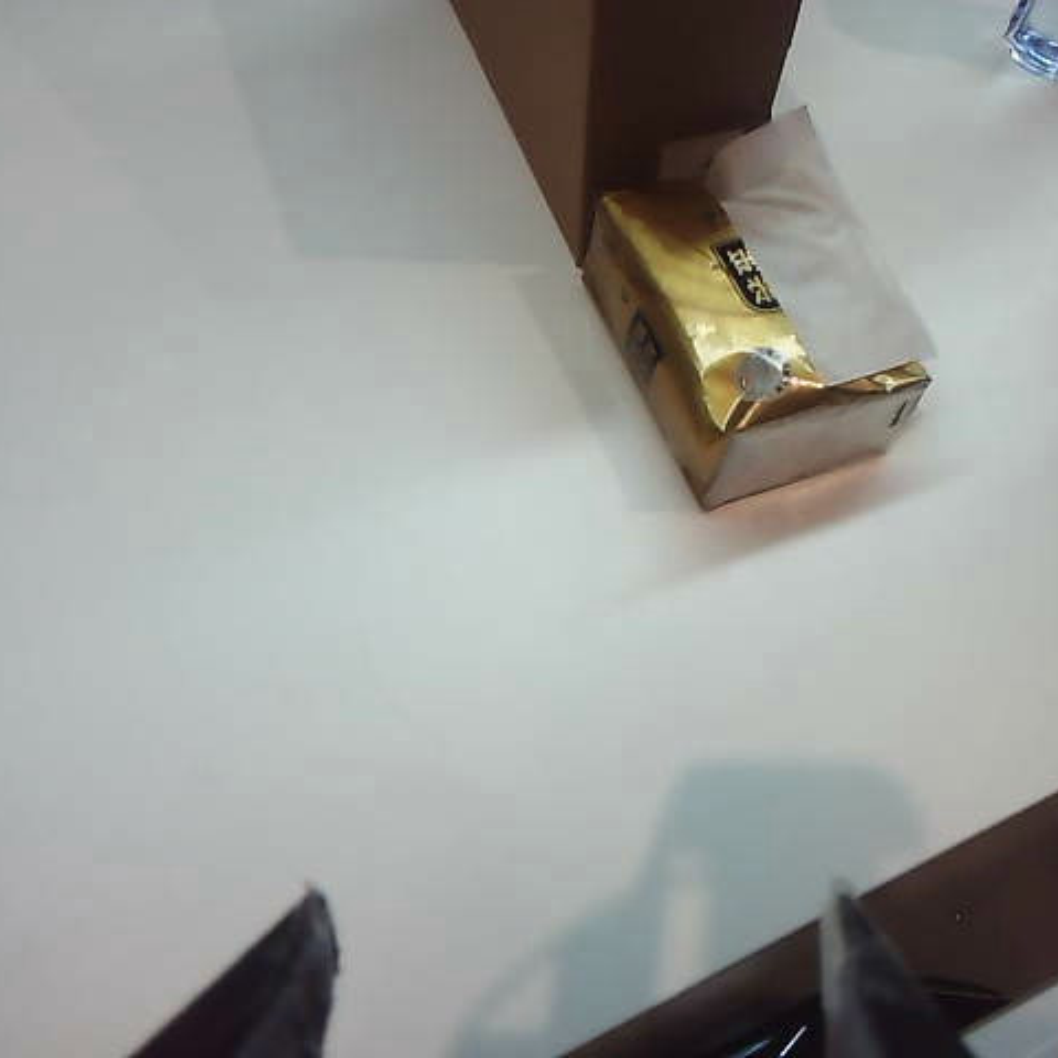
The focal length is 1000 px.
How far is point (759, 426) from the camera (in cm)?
39.4
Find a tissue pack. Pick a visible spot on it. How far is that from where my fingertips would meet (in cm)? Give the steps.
Where the fingertips would meet: at (577, 932), depth ≈ 9.5 cm
Tissue pack: at (748, 408), depth ≈ 39.2 cm
Ahead = object depth - fingertip depth = 39.2 - 9.5 = 29.7 cm
Right of the fingertips ≈ 3.8 cm
Down from the fingertips ≈ -8.6 cm
Straight-line distance = sqrt(ahead^2 + right^2 + down^2) = sqrt(29.7^2 + 3.8^2 + (-8.6)^2) = 31.2 cm
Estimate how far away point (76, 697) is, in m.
0.356
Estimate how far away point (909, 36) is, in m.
0.615
